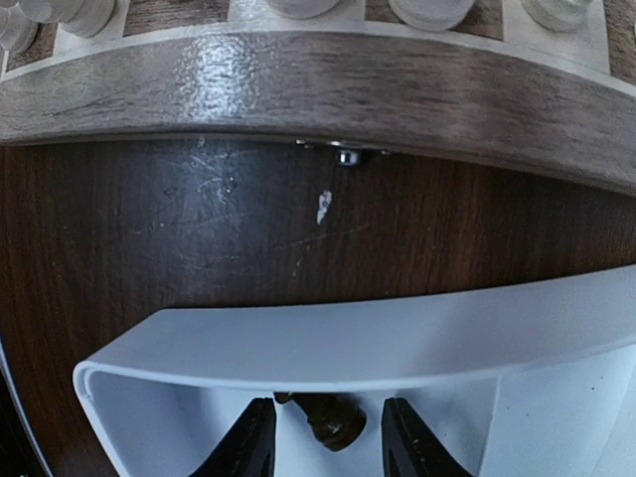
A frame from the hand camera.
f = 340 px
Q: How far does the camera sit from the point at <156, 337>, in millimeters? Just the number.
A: 81
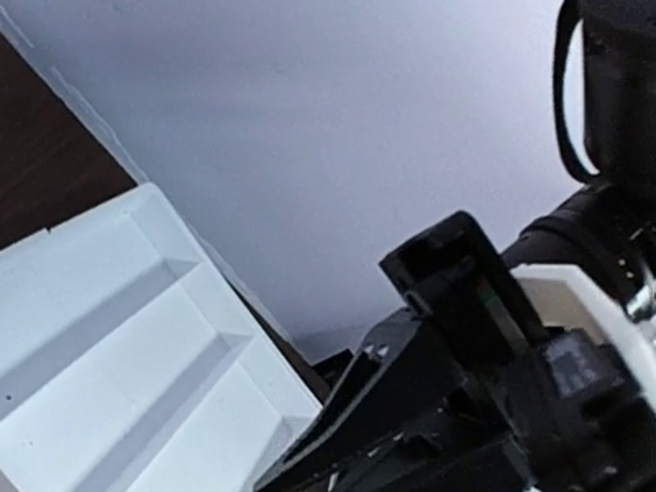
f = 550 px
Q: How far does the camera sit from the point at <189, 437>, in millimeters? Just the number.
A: 396
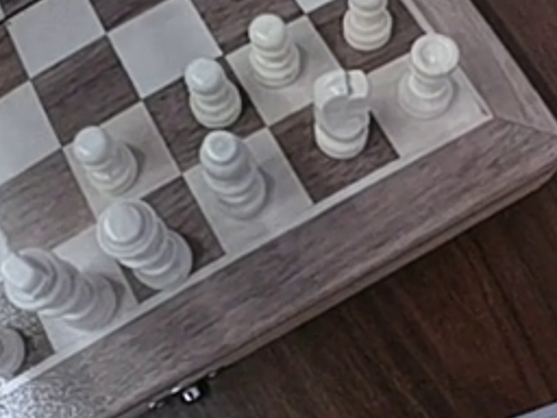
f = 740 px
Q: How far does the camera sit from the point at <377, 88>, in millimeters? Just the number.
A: 232
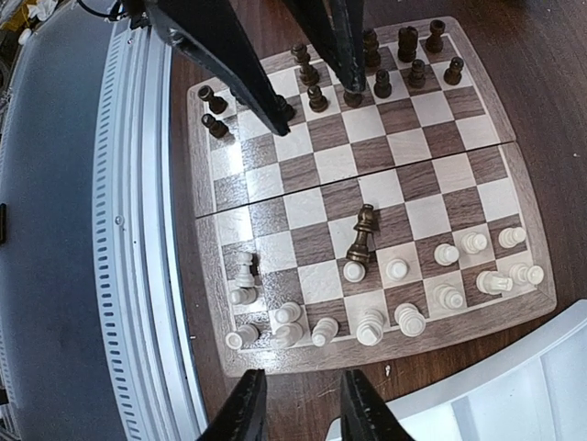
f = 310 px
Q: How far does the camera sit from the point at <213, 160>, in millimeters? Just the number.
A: 272
